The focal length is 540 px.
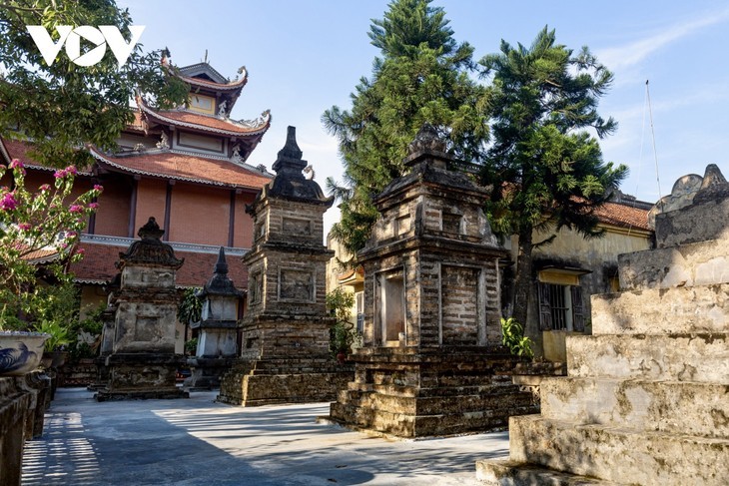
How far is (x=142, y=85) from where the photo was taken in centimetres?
761

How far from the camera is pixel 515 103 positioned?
16656 millimetres

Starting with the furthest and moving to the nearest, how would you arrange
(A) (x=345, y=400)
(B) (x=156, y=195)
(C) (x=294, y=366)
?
(B) (x=156, y=195), (C) (x=294, y=366), (A) (x=345, y=400)

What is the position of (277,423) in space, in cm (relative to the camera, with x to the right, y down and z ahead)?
(-143, 295, 886)

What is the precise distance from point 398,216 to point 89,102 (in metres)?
4.85

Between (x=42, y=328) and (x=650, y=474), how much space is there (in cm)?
1025

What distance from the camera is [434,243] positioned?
26.8ft

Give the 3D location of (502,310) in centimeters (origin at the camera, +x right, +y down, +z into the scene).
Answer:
(424, 208, 1664)

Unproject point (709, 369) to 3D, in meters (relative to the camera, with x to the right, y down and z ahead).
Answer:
(2.17, 0.80, 3.41)

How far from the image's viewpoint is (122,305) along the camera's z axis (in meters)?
14.4

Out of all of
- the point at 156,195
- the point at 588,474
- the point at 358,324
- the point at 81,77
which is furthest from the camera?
the point at 156,195

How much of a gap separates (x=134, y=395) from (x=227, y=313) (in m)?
4.36

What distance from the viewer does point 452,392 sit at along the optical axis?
25.2 feet

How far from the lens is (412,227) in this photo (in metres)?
8.59

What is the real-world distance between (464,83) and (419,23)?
127 inches

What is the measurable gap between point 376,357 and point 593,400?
4925 millimetres

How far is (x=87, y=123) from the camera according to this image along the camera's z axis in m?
7.08

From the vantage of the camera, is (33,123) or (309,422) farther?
(309,422)

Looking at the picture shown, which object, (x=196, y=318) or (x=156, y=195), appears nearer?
(x=196, y=318)

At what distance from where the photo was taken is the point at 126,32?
24.1ft

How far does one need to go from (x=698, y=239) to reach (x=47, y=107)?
7.49 metres

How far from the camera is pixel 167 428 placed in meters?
8.35

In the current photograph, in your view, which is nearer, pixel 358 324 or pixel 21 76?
pixel 21 76
